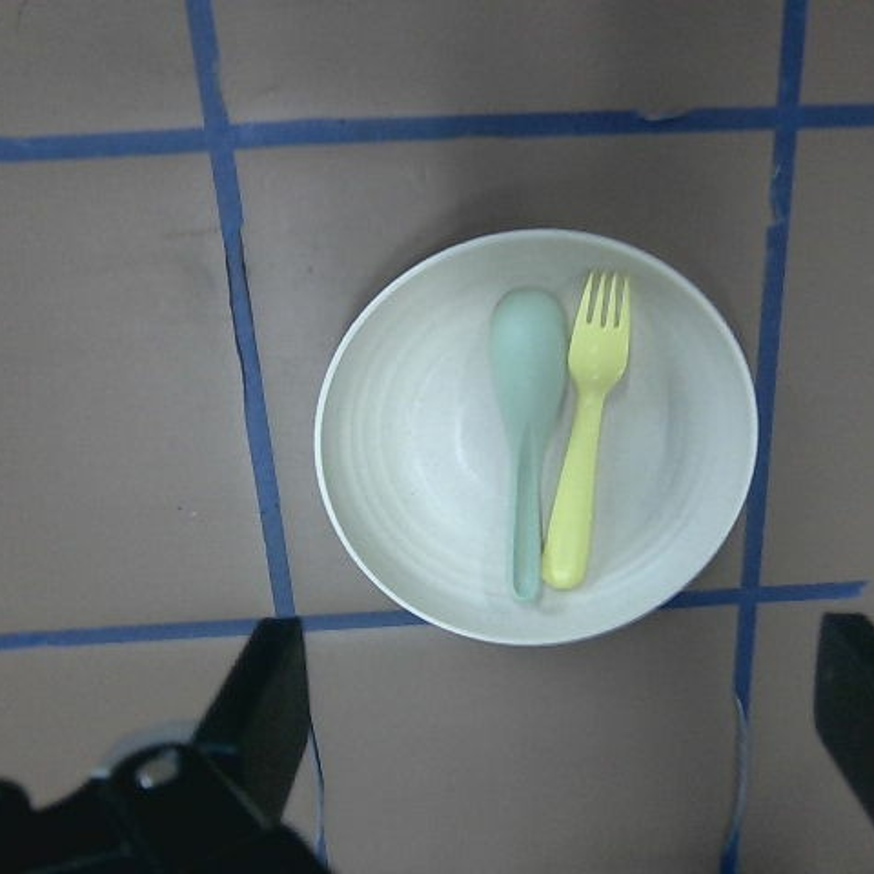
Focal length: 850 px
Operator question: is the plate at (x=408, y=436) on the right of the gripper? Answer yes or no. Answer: No
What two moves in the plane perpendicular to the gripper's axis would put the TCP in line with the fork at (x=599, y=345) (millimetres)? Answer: Right 28 millimetres, up 32 millimetres
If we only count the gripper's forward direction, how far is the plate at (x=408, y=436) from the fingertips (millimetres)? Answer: 250 millimetres
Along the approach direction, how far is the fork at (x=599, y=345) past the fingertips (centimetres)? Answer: 23.0 centimetres
